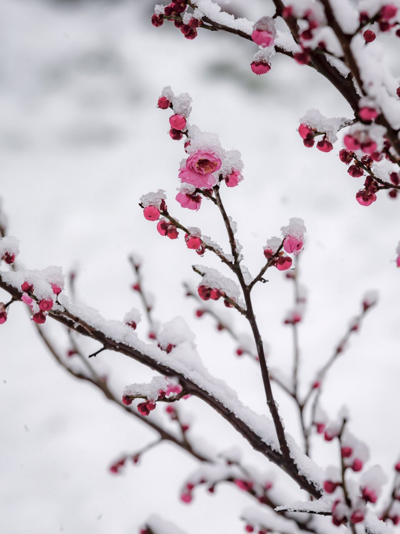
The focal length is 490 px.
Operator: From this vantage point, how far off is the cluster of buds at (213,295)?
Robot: about 28.8 cm
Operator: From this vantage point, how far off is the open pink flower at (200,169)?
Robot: about 26.1 cm
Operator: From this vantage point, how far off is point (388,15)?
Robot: about 22.3 cm
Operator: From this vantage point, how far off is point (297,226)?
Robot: about 27.7 cm
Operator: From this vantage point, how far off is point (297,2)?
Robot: about 21.5 cm
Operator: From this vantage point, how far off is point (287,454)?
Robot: about 30.0 cm
